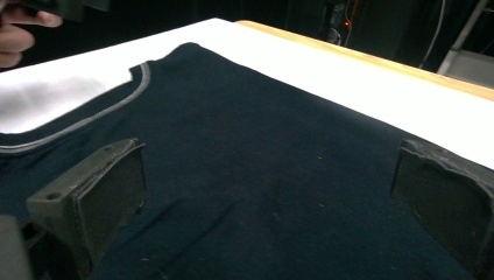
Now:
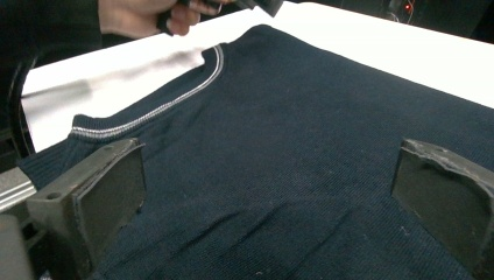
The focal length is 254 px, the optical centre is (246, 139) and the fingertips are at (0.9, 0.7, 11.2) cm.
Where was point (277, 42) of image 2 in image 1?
[203, 60]
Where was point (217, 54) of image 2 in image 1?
[143, 71]
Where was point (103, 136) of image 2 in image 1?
[16, 151]
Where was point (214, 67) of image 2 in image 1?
[140, 83]
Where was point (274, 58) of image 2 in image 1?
[198, 74]
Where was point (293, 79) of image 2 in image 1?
[212, 93]
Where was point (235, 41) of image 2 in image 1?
[162, 59]
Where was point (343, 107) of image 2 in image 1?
[250, 117]
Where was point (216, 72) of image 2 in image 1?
[141, 88]
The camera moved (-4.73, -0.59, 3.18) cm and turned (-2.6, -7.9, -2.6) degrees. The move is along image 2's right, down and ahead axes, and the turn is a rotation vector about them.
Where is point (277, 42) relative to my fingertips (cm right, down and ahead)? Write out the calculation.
In image 1: (203, 60)
Lens distortion: small
Corrected for the turn = (203, 60) rotated by (2.6, 7.9, 2.6) degrees = (242, 47)
Disparity in x = 242 - 277 = -35 px
Pixels from centre = 242 - 246 = -4 px
Depth = (focal length · move right - pixels from centre · move ahead) / disparity = (254 · (-4.73) - (-4) · 3.18) / (-35) = (-1201.42 - (-12.72)) / (-35) = -1188.7 / (-35) = 34.0 cm
Right of the camera = (x - centre x) · depth / focal length = (277 - 246) · 34.0 / 254 = 4.1 cm
Down from the camera = (y - centre y) · depth / focal length = (42 - 139) · 34.0 / 254 = -13.0 cm
Offset = (right, down, depth) - fingertips = (4.1, -13.0, 34.0) - (0.9, 0.7, 11.2) = (3.2, -13.7, 22.8) cm
Would closing now pinch that exact spot? no
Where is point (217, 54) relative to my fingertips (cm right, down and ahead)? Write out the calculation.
In image 1: (143, 71)
Lens distortion: small
Corrected for the turn = (143, 71) rotated by (2.6, 7.9, 2.6) degrees = (184, 58)
Disparity in x = 184 - 217 = -33 px
Pixels from centre = 184 - 246 = -62 px
Depth = (focal length · move right - pixels from centre · move ahead) / disparity = (254 · (-4.73) - (-62) · 3.18) / (-33) = (-1201.42 - (-197.16)) / (-33) = -1004.26 / (-33) = 30.4 cm
Right of the camera = (x - centre x) · depth / focal length = (217 - 246) · 30.4 / 254 = -3.5 cm
Down from the camera = (y - centre y) · depth / focal length = (54 - 139) · 30.4 / 254 = -10.2 cm
Offset = (right, down, depth) - fingertips = (-3.5, -10.2, 30.4) - (0.9, 0.7, 11.2) = (-4.4, -10.9, 19.2) cm
Would closing now pinch that exact spot? no
